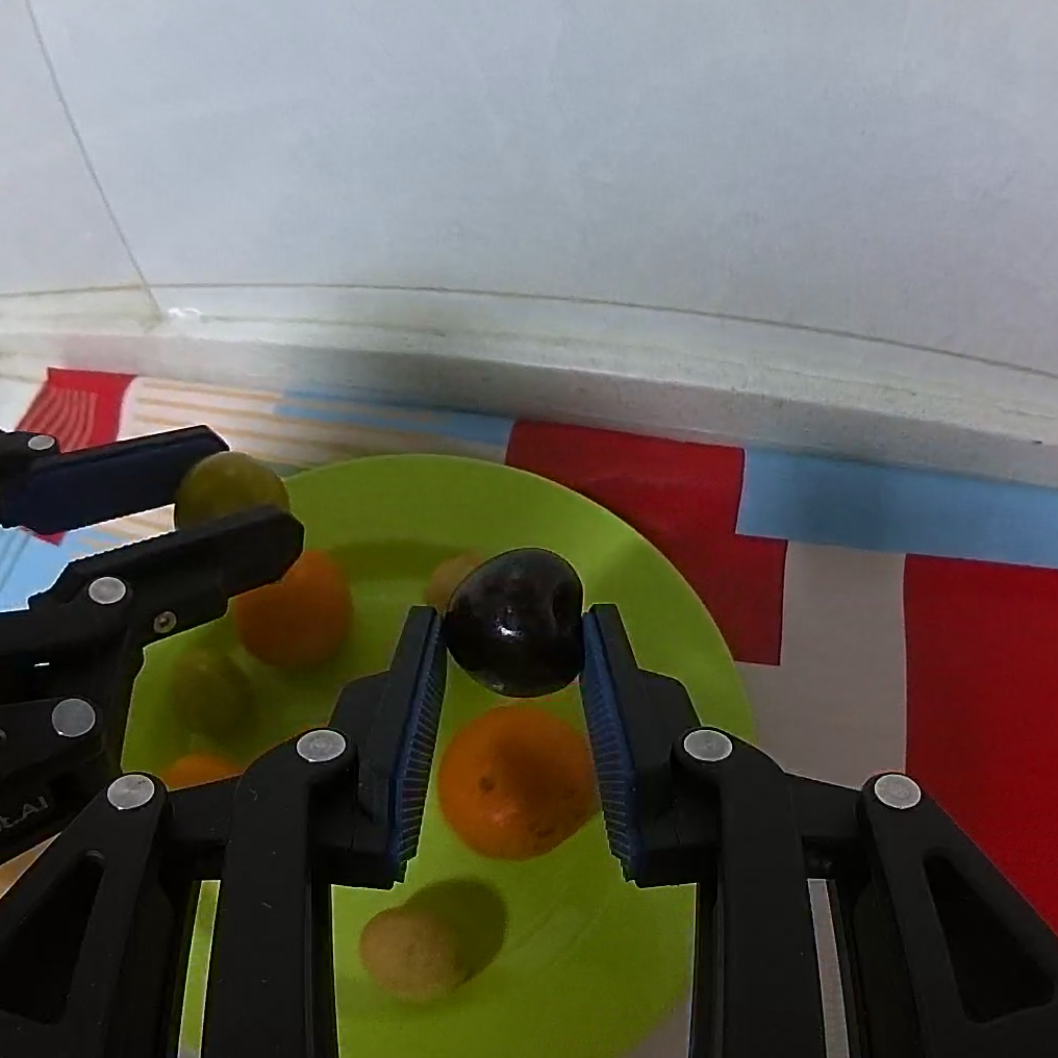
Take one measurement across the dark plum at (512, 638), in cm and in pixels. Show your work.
Real span ≈ 2.7 cm
Opposite edges: (511, 551), (513, 697)
Span in pixels = √((513 − 511)² + (697 − 551)²) = 146 px
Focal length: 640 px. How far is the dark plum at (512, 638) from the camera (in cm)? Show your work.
Distance from the camera = focal length × real span / span in pixels = 640 × 2.7 / 146 = 11.8 cm
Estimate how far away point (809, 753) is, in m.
0.16
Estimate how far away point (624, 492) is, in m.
0.22
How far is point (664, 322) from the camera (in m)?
0.21
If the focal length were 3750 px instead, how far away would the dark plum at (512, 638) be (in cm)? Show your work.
Distance from the camera = focal length × real span / span in pixels = 3750 × 2.7 / 146 = 69.3 cm
